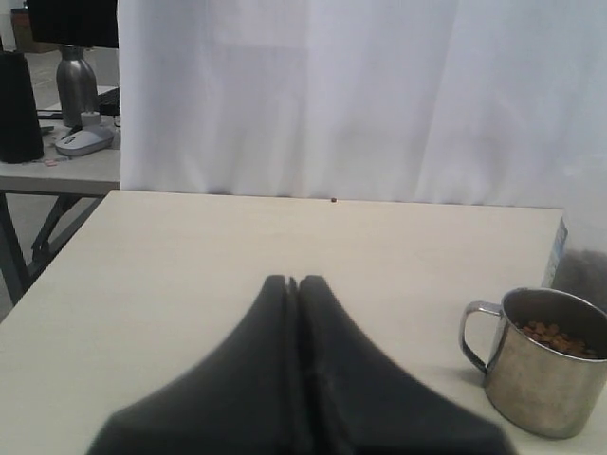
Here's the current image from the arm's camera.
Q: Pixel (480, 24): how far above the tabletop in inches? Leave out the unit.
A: 10
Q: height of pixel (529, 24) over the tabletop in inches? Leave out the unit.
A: 10
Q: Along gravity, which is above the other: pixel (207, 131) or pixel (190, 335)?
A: pixel (207, 131)
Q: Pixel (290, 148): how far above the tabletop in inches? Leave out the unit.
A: 3
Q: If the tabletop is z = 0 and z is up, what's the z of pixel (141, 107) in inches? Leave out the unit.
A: 5
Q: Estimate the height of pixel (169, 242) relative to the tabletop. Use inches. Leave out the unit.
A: 0
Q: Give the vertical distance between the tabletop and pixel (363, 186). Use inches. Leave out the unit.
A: 1
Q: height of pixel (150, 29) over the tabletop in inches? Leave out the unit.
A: 9
